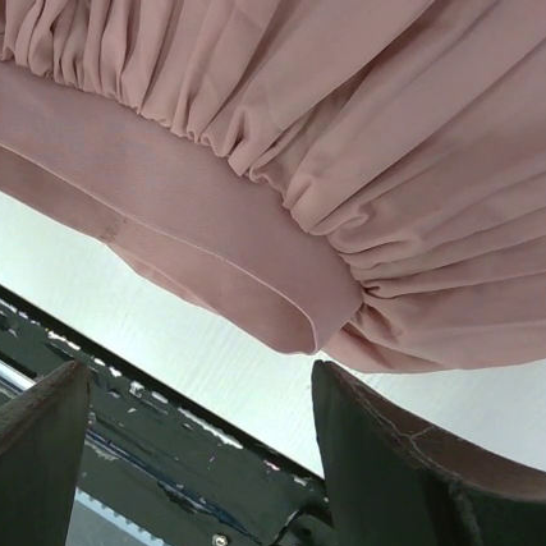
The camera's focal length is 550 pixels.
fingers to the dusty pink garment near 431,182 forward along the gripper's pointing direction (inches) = 3.8
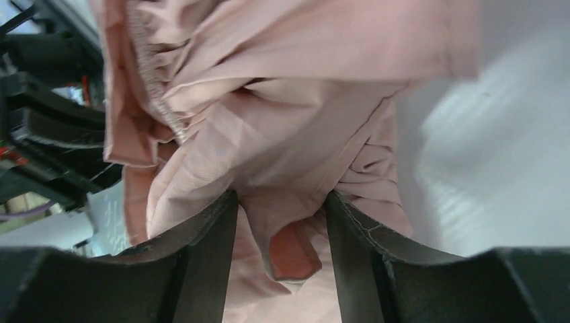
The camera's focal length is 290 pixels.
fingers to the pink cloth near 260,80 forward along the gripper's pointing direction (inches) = 1.2
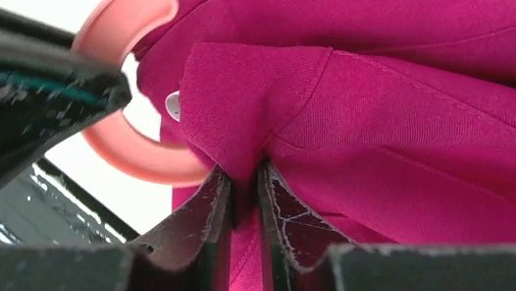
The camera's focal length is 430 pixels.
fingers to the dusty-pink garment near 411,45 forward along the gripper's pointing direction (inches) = 1.2
